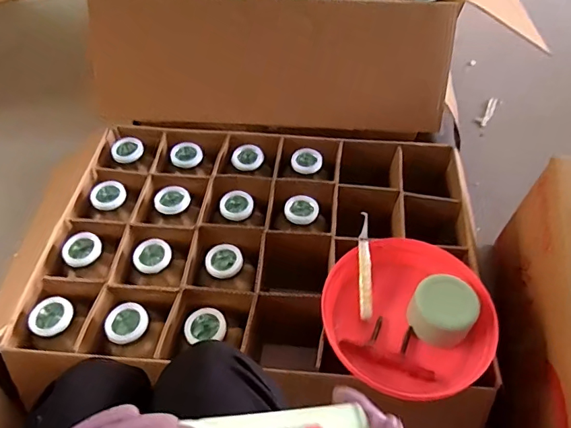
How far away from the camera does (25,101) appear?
1.251 metres

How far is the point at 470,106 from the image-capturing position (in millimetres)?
1218

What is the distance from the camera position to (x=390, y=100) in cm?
89.0

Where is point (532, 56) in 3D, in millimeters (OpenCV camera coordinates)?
(759, -482, 1351)

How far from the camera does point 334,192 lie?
78.1 cm

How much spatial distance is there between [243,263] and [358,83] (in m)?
0.450

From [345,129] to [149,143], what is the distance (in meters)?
0.391

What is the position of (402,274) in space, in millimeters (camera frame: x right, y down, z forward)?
(176, 91, 664)

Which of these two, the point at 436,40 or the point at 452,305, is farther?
the point at 436,40

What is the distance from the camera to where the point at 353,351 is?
0.595 metres

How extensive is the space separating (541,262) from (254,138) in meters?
0.544

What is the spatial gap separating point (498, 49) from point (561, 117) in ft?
1.002

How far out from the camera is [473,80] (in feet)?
4.592

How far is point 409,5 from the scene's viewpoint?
0.796m

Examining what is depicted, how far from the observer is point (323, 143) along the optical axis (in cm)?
85.8

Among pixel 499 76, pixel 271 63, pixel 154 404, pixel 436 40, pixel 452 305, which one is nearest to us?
pixel 154 404

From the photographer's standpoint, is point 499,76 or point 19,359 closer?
point 19,359

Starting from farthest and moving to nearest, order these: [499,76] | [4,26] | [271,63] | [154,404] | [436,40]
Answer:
[499,76] > [4,26] > [271,63] > [436,40] > [154,404]

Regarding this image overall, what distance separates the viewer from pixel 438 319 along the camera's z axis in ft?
1.893

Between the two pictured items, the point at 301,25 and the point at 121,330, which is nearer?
the point at 121,330

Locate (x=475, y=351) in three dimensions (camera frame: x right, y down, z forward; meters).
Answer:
(0.254, 0.185, 0.591)

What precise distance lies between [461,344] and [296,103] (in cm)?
57.6

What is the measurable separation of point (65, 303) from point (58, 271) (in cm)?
7.7
